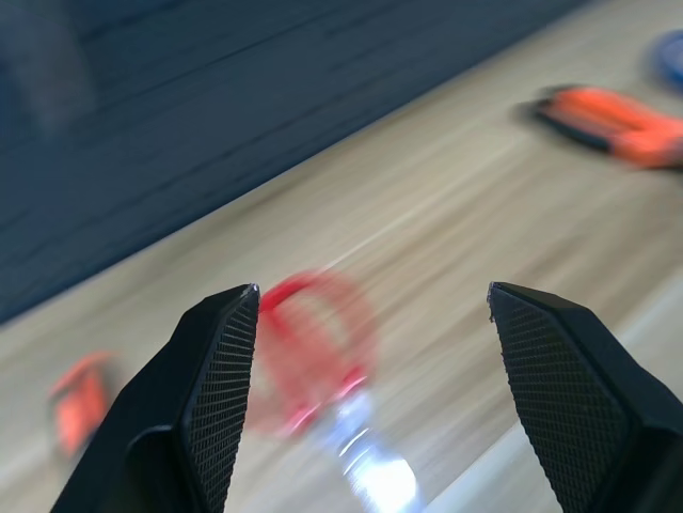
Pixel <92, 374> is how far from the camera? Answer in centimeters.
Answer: The depth is 24.3 centimeters.
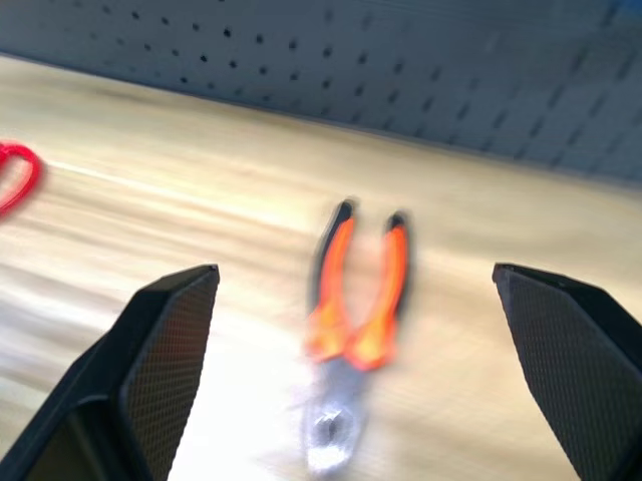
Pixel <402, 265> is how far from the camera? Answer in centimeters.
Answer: The depth is 24.0 centimeters.
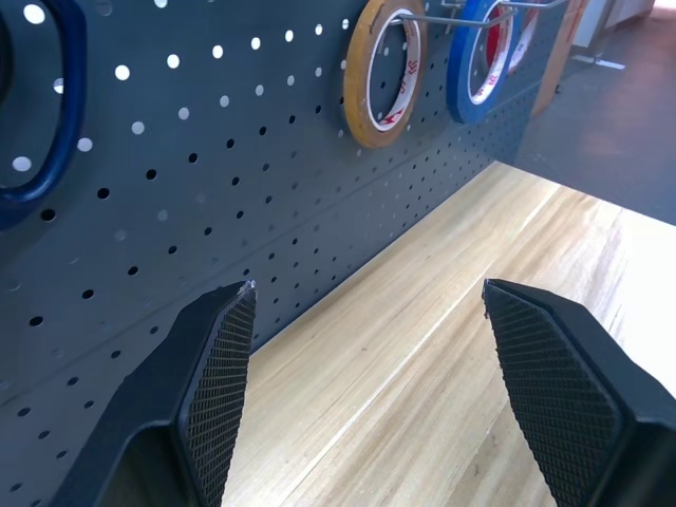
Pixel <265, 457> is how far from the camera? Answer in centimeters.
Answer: The depth is 28.4 centimeters.
